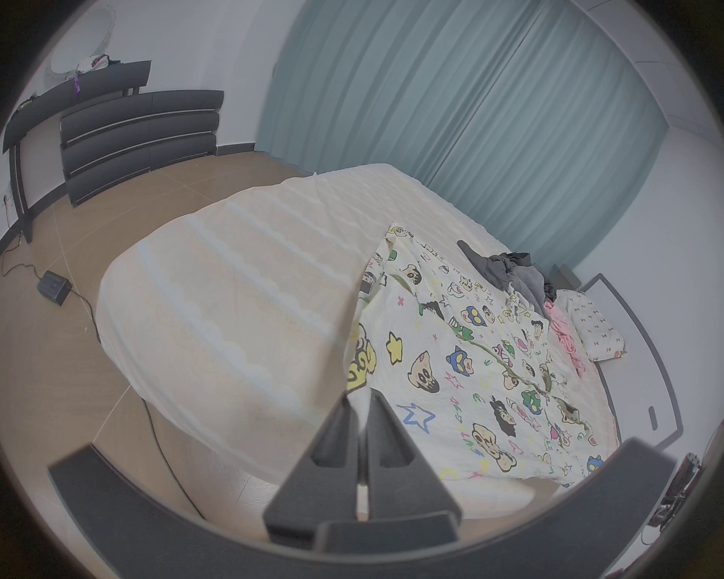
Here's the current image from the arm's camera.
Camera distance of point 338,131?
[1] 0.772 meters
[2] 0.442 meters
[3] 2.359 meters
[4] 1.350 meters
4

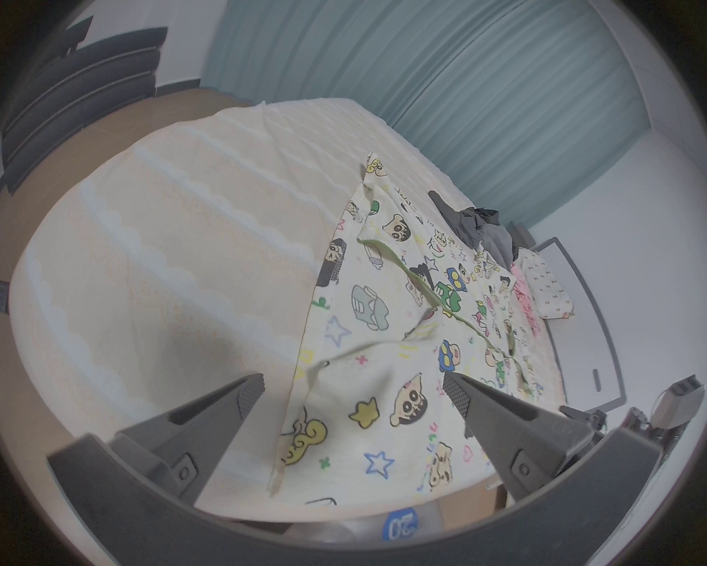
Camera distance of point 427,121?
[1] 1.060 meters
[2] 2.300 meters
[3] 10.820 meters
[4] 4.988 meters
1

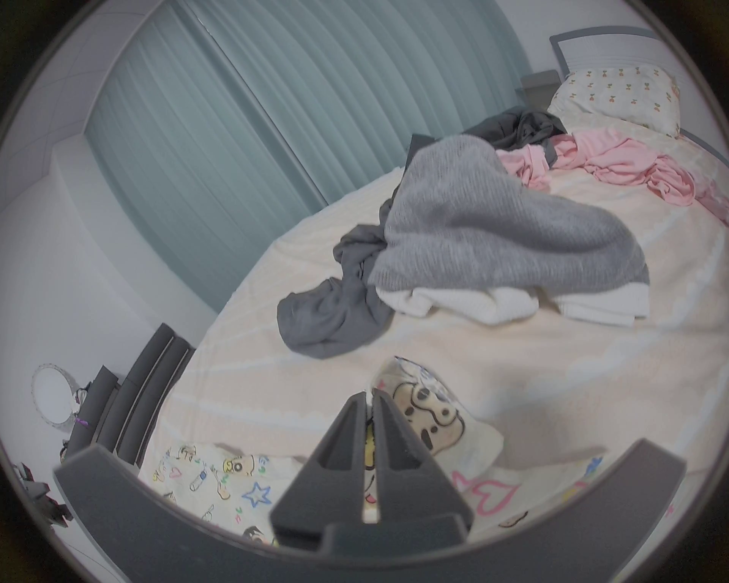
Camera distance of point 420,162?
[1] 0.100 meters
[2] 0.059 meters
[3] 0.169 meters
3

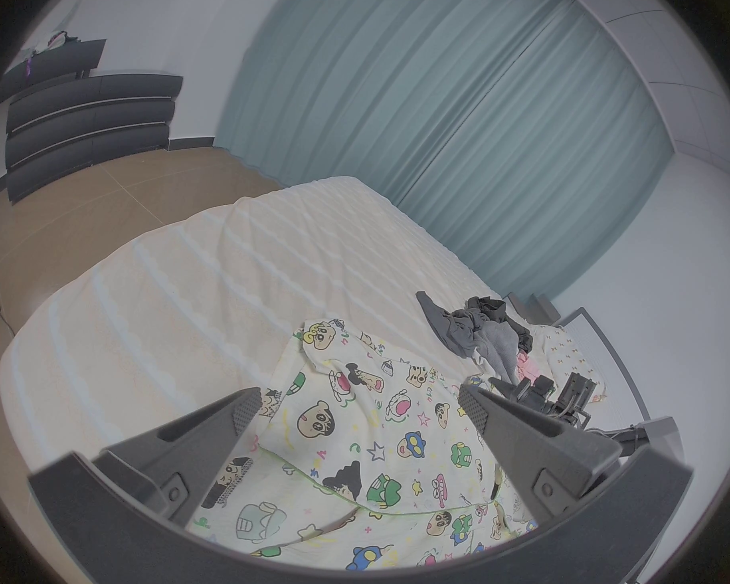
Camera distance of point 388,476?
[1] 0.123 meters
[2] 0.200 meters
[3] 0.076 meters
[4] 0.047 meters
2

